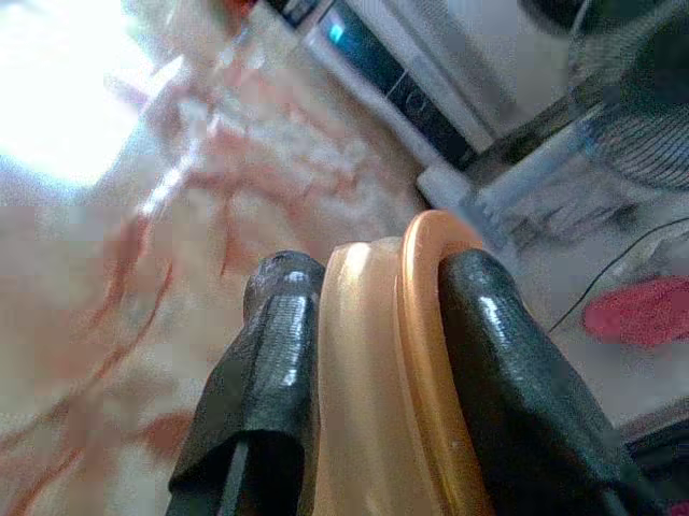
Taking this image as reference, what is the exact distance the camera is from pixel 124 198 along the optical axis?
18.1 cm

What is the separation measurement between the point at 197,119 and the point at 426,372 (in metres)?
0.25

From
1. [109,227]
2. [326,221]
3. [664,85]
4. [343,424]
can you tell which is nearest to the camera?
[343,424]

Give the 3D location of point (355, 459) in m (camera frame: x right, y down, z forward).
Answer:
(0.001, 0.029, 0.063)

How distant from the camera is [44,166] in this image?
16.0cm

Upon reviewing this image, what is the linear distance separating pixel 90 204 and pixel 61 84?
0.07 metres

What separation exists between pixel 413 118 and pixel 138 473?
0.98 meters

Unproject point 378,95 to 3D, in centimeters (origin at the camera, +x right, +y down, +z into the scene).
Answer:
(6.1, -35.8, 95.0)

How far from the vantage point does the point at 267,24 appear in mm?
589

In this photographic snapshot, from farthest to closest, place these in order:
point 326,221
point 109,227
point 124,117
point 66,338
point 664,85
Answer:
point 664,85 → point 326,221 → point 124,117 → point 109,227 → point 66,338

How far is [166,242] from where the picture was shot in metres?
0.18

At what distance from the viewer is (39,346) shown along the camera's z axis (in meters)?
0.12

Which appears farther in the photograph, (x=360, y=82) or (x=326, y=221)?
(x=360, y=82)

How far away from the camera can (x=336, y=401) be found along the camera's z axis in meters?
0.07

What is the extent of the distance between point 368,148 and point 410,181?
0.361ft

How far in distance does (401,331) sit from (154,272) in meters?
0.13

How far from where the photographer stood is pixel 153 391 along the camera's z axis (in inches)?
5.47

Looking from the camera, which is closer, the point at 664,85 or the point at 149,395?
the point at 149,395

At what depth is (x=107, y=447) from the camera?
119 mm

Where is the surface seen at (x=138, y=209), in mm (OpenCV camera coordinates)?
(-90, -21, 183)

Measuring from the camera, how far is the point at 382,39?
0.90 m

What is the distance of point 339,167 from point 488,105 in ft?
2.32
